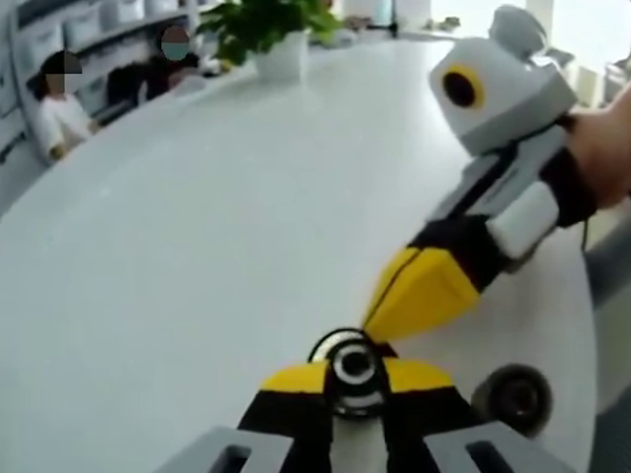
lens-to-small metal wheel located at (354, 363) distance - 12cm
depth separation the spot at (420, 159) to the spot at (420, 8) - 292cm
how much farther the spot at (275, 147) is than the spot at (380, 169) - 7cm
Distance (the spot at (420, 8), the small metal wheel located at (354, 363)) - 502cm
direct distance the spot at (380, 169)–the spot at (420, 159) - 5cm
less depth (the spot at (267, 129) vs the spot at (563, 55)) - the spot at (267, 129)
the spot at (524, 389) depth estimate - 9cm
real distance the spot at (267, 129) to the spot at (563, 55) - 92cm
